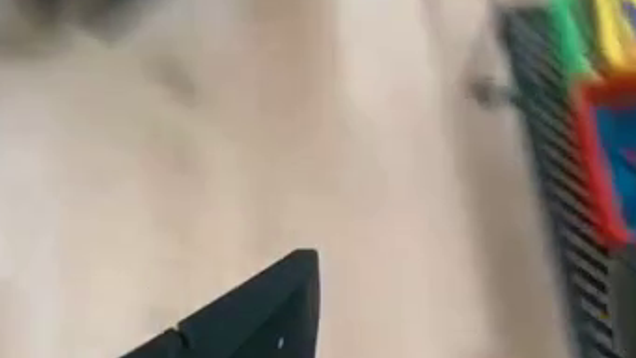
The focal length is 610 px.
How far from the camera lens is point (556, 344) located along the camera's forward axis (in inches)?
19.09

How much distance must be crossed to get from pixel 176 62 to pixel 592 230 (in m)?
0.406

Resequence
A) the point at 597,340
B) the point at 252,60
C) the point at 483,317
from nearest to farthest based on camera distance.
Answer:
the point at 597,340 < the point at 483,317 < the point at 252,60

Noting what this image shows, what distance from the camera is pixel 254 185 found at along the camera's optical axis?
1.796 ft

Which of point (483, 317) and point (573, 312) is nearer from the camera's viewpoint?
point (573, 312)

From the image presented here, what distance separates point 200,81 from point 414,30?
0.215 meters

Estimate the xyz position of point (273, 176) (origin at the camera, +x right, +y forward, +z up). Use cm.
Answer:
(-3.7, 55.0, 0.3)

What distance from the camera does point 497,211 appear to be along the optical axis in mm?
531

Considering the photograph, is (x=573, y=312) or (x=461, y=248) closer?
(x=573, y=312)

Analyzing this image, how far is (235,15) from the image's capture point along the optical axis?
2.026ft

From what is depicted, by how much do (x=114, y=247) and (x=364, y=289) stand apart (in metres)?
0.208

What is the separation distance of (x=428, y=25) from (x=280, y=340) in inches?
22.34

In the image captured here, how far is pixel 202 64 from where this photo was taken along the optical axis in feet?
1.954

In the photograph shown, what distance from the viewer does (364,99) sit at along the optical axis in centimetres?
57.8

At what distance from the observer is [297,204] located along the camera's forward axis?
0.540m

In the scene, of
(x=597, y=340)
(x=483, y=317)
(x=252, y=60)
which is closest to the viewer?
(x=597, y=340)

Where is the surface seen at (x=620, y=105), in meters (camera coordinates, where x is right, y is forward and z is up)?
(0.202, 0.380, 0.049)

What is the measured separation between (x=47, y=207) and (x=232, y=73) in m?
0.194

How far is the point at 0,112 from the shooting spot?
58.1cm

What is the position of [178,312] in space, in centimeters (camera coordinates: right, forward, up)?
(-10.8, 50.8, -10.6)

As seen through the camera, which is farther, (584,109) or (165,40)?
(165,40)

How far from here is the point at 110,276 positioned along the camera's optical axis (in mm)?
521

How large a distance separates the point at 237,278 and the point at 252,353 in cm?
45.1
